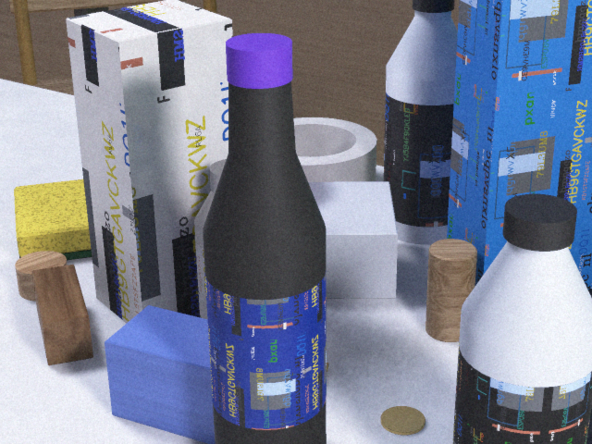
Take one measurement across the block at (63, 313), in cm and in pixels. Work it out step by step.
Actual size ~ 2.9 cm
Opposite edges: (39, 318), (86, 309)
Size in pixels = sqrt((86 - 39)**2 + (318 - 309)**2) = 48 px
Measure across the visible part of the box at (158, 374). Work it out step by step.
Actual size ~ 7.1 cm
Opposite edges: (154, 307), (162, 429)
Size in pixels = sqrt((162 - 154)**2 + (429 - 307)**2) = 122 px
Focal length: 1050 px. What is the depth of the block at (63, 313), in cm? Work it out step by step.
Depth = focal length * actual size / size in pixels = 1050 * 2.9 / 48 = 63.4 cm
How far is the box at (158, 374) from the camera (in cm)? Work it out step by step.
Depth = focal length * actual size / size in pixels = 1050 * 7.1 / 122 = 61.1 cm
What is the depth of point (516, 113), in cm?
62.4
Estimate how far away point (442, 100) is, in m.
0.751
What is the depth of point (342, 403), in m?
0.616
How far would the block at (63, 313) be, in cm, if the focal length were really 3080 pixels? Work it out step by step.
Depth = focal length * actual size / size in pixels = 3080 * 2.9 / 48 = 186.1 cm
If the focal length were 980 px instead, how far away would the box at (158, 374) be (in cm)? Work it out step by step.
Depth = focal length * actual size / size in pixels = 980 * 7.1 / 122 = 57.0 cm
